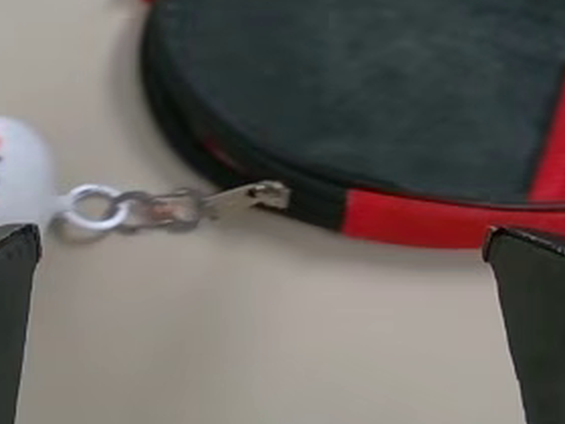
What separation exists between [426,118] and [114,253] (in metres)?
0.09

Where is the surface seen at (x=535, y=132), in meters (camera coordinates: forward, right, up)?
(0.207, 0.063, 0.020)

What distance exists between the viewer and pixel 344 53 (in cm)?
21.5

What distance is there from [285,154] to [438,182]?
3.7cm

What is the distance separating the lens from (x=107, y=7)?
0.767 ft

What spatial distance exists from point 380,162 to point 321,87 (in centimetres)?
2.6

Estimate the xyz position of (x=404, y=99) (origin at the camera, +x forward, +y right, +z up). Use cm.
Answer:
(20.8, 3.1, 2.9)

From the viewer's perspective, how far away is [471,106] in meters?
0.21

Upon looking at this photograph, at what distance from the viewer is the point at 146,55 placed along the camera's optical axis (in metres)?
0.22

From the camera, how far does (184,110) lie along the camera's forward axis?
0.675ft

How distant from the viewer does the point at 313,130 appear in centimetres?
20.0

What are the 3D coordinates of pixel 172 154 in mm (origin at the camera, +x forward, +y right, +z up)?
(206, -29, 15)

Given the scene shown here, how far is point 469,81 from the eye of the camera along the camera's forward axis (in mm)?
213

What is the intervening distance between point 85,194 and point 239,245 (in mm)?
40

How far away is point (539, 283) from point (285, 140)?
0.359 feet

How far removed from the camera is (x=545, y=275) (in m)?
0.09

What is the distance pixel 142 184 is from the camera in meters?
0.20
